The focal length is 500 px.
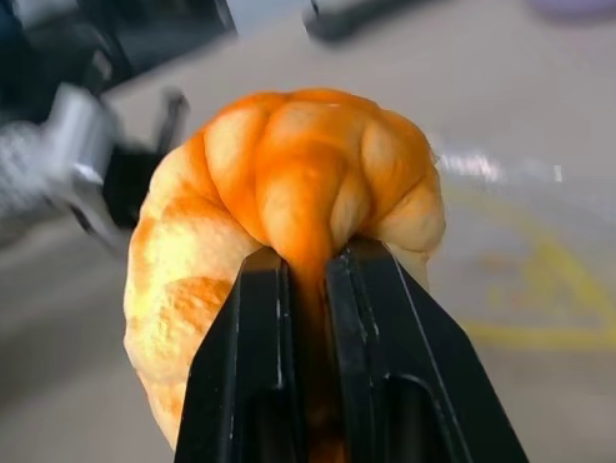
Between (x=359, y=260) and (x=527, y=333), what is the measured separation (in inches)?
7.95

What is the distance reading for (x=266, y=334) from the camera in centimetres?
6.7

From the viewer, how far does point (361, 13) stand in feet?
2.003

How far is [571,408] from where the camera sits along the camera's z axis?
0.726ft

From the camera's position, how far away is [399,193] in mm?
100

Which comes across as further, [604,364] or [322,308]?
[604,364]

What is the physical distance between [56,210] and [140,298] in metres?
0.267

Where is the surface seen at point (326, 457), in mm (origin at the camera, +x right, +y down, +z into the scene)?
(3, 33, 75)

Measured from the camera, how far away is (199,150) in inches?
4.21

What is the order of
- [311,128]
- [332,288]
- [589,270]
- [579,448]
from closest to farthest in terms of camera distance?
1. [332,288]
2. [311,128]
3. [579,448]
4. [589,270]

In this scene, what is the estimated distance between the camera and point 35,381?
31.5cm

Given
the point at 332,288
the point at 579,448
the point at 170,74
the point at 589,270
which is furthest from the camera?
the point at 170,74

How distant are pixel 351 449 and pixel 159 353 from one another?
45 mm

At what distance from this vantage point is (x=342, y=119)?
0.328ft

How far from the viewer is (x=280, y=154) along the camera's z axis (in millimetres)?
93

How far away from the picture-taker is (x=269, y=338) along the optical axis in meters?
0.067

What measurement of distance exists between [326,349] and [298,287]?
11 mm

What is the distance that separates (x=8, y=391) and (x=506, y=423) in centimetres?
34.9

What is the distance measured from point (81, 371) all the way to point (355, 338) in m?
0.296

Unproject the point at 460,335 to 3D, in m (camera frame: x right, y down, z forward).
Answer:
(0.020, 0.014, 0.069)

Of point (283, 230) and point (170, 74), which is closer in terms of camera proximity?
point (283, 230)

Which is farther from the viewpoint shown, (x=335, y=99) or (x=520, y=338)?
(x=520, y=338)

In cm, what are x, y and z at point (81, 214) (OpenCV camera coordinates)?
(-15.2, -1.1, 32.1)
